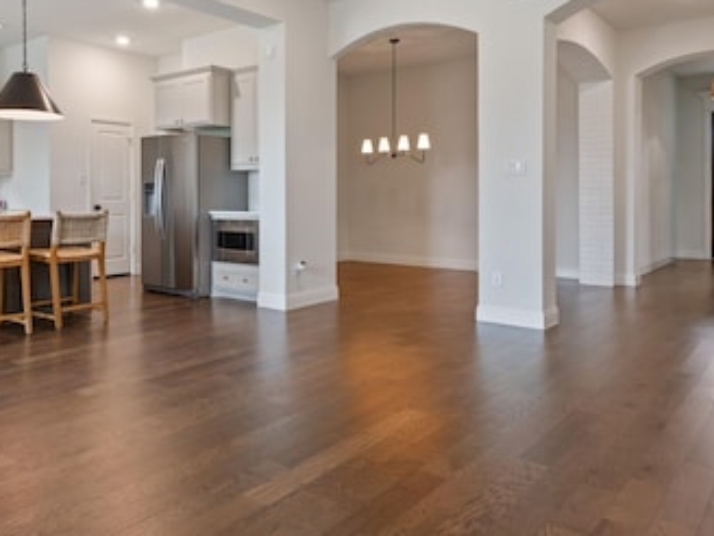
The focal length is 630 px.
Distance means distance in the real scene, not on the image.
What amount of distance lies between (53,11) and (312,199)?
330 centimetres

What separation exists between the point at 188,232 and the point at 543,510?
5.06 metres

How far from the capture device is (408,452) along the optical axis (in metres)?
2.68

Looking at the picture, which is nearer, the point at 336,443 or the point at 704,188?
the point at 336,443

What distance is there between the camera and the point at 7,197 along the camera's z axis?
24.8 feet

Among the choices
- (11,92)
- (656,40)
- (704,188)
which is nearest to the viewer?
(11,92)

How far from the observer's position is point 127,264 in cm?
815

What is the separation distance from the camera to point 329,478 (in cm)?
241

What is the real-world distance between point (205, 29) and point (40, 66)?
206 centimetres

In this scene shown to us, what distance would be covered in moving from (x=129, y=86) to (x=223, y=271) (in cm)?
323

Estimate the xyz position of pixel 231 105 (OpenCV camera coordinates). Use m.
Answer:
(-1.42, -1.82, 6.84)

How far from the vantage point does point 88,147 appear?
24.3 ft

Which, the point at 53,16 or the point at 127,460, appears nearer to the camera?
the point at 127,460

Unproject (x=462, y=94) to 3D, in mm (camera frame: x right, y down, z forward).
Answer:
(1466, -2514, 9238)

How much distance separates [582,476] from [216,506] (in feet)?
4.44

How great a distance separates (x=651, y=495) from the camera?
242cm

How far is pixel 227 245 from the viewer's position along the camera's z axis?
6575 millimetres

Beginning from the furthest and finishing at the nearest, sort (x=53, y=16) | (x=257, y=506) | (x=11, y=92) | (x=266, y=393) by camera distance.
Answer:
(x=53, y=16) → (x=11, y=92) → (x=266, y=393) → (x=257, y=506)

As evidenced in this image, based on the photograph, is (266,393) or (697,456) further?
(266,393)

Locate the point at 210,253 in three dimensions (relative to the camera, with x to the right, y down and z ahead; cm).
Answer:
(-160, -16, 664)

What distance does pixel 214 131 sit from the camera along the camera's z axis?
23.4 ft

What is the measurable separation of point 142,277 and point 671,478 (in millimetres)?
5728

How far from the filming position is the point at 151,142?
6.80 meters
